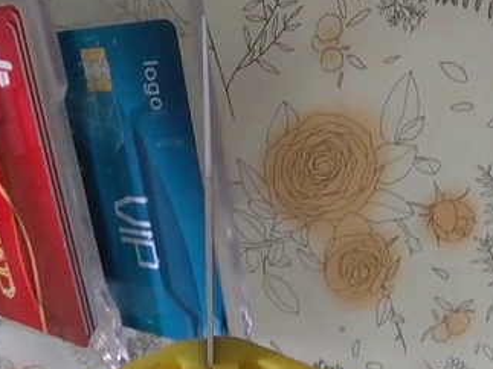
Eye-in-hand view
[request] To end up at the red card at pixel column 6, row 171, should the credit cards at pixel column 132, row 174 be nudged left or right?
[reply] Left.
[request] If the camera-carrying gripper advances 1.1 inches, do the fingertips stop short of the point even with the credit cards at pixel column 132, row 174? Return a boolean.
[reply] True
